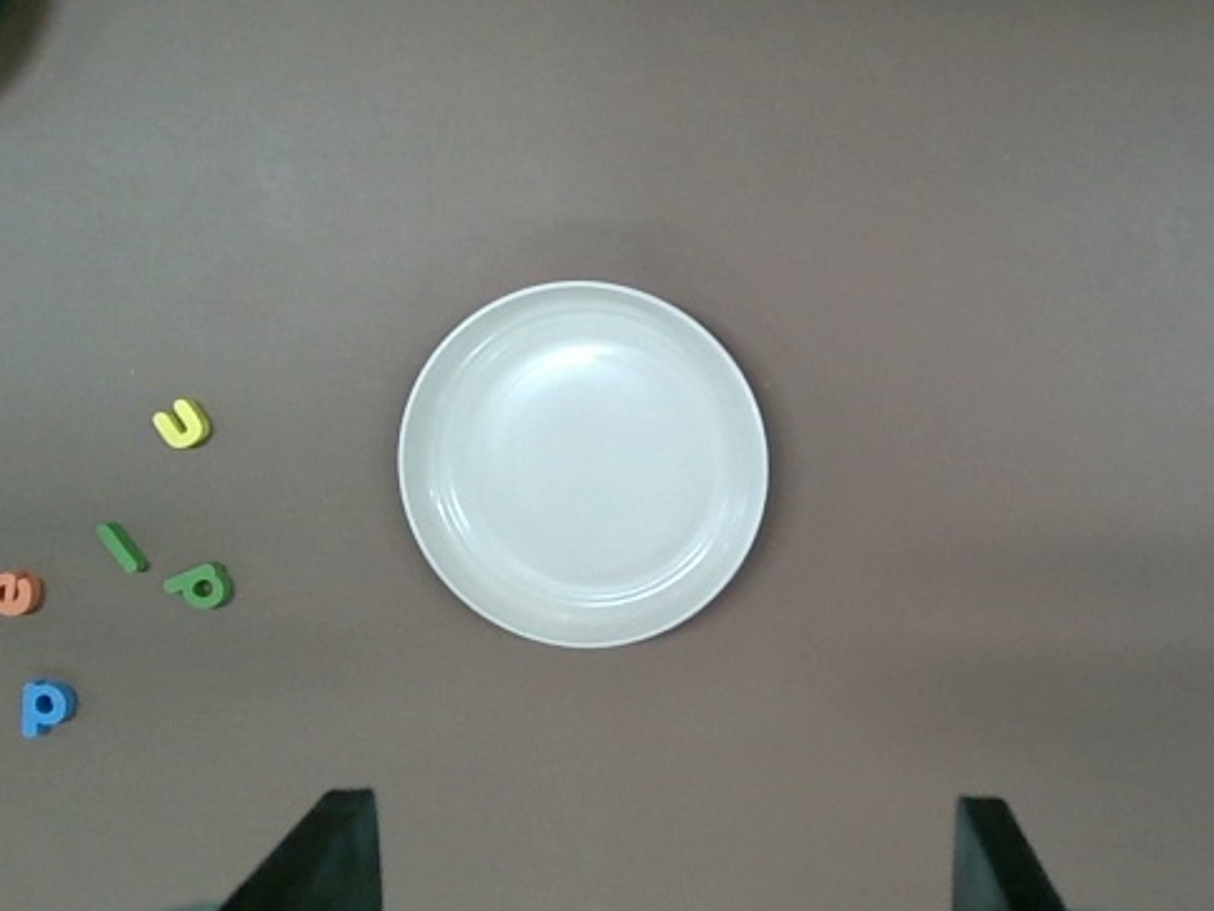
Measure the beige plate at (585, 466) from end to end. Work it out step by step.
Real size ≈ 20.1 cm
Opposite edges: (398, 465), (770, 465)
Size in the image = 770 - 398 = 372 px
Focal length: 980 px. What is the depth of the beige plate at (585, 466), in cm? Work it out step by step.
Distance from the camera = focal length * real size / size in the image = 980 * 20.1 / 372 = 53.0 cm
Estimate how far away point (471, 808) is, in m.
0.579
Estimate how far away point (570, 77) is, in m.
0.525
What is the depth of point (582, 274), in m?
0.538
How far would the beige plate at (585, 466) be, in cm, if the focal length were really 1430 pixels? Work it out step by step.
Distance from the camera = focal length * real size / size in the image = 1430 * 20.1 / 372 = 77.3 cm
